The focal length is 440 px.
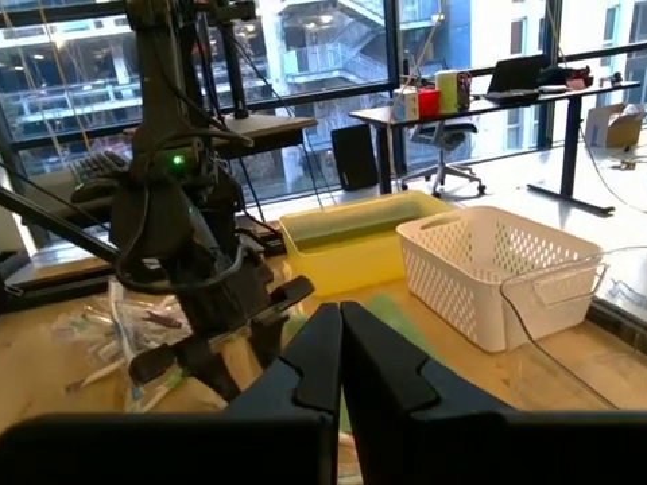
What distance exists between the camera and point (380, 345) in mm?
80

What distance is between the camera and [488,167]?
3.887 metres

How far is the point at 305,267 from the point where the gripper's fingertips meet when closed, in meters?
0.465

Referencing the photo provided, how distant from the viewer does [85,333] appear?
51.5cm

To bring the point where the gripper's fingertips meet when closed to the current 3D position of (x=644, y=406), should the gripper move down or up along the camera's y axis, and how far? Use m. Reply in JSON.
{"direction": "down", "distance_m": 0.114}

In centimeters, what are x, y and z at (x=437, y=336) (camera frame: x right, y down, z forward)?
(12.3, 10.2, 48.2)

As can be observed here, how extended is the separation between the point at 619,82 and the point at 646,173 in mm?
1061

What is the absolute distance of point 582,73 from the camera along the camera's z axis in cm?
280.7

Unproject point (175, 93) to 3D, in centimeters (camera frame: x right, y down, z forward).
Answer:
(-14.2, -14.3, 41.4)

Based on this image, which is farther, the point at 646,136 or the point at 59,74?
the point at 646,136

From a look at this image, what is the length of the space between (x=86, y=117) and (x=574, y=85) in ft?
11.185

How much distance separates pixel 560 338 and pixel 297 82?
3.354m

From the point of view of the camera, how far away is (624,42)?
416.2 cm

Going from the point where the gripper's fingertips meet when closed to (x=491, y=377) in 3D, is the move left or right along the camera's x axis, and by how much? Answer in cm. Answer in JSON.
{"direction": "right", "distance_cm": 15.0}

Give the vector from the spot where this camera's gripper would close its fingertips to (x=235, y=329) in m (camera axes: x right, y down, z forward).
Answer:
(-0.083, 0.057, 0.268)

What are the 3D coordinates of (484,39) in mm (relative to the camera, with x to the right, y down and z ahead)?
(1361, -1725, 3770)

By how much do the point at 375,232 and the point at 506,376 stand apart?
38.0cm

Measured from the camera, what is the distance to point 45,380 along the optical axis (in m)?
0.479

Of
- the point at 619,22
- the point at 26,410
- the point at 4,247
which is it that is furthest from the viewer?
the point at 619,22

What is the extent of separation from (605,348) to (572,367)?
0.156 feet

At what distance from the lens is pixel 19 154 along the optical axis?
3.248m

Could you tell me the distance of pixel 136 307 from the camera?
51.9cm

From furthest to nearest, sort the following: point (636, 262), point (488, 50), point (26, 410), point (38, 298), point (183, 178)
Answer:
point (488, 50) > point (636, 262) > point (38, 298) > point (26, 410) > point (183, 178)

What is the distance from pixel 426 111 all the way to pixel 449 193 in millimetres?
1270

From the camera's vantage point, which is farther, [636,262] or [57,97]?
[57,97]

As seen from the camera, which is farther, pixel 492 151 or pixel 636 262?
pixel 492 151

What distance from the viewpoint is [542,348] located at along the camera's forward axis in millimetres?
442
